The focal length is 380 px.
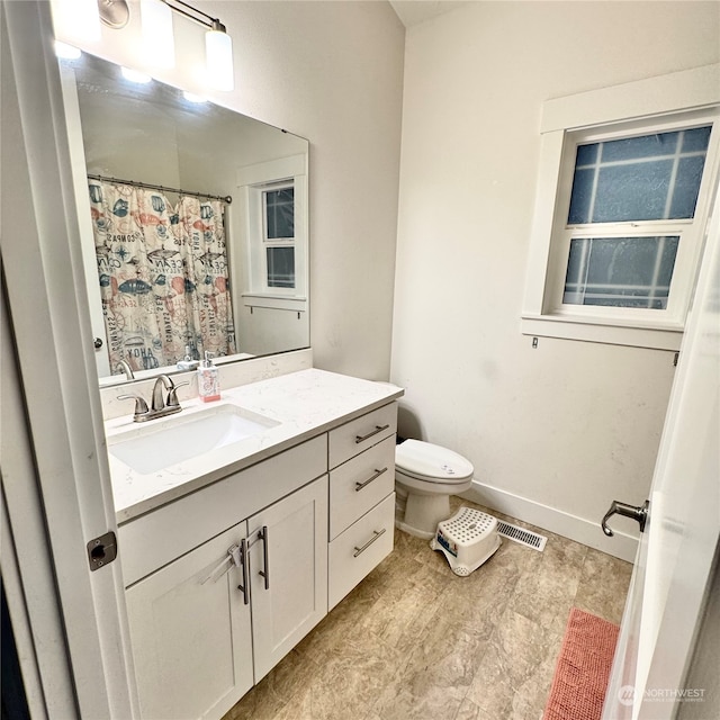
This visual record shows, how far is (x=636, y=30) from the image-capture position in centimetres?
153

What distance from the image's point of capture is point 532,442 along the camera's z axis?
2031 millimetres

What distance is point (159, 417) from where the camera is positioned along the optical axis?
1182 millimetres

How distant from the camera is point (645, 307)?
5.66 ft

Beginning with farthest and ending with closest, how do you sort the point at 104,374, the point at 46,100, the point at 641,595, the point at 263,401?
the point at 263,401
the point at 104,374
the point at 641,595
the point at 46,100

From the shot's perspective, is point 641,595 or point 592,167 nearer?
point 641,595

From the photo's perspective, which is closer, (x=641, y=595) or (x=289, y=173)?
(x=641, y=595)

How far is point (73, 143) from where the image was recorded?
40.0 inches

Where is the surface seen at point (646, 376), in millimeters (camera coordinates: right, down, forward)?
(1262, 72, 1684)

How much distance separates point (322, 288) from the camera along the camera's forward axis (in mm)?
1871

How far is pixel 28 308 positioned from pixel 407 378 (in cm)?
214

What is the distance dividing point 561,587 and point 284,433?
1.48m

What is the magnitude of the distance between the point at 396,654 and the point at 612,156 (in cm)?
224

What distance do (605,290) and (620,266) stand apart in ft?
0.40

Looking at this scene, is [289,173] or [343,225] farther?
[343,225]

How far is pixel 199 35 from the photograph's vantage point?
121 centimetres

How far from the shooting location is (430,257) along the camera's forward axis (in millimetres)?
2219

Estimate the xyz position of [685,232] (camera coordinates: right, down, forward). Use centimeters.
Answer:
(136, -54, 160)

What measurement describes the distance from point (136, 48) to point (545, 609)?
242cm

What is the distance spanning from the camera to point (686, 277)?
1612mm

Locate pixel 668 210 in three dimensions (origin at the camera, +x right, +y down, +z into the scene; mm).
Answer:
(1323, -639, 1637)

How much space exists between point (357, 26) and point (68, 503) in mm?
2203

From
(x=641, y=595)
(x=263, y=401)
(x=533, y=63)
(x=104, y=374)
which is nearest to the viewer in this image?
(x=641, y=595)
